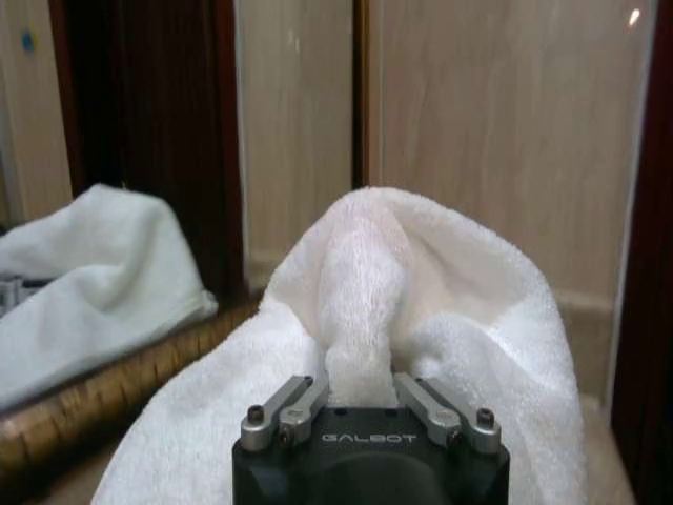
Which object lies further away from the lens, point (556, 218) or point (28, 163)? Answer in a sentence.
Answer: Point (28, 163) lies farther out.
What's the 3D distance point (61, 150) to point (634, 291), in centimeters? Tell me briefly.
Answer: Best guess: 148.5 cm.
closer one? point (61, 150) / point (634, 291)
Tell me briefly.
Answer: Point (634, 291), it seems.
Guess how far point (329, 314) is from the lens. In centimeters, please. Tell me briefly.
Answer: Around 18.8 cm.
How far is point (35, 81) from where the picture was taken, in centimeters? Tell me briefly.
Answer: Maybe 112.6 cm.
